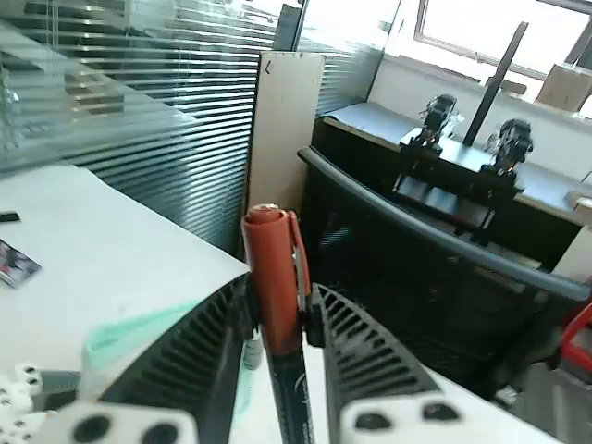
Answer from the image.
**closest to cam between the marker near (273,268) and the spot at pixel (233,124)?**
the marker near (273,268)

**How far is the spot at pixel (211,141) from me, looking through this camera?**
126.0 cm

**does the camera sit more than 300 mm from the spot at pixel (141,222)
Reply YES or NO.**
YES

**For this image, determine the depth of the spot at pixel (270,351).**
13.9 cm

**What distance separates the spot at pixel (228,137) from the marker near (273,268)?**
125.5 cm

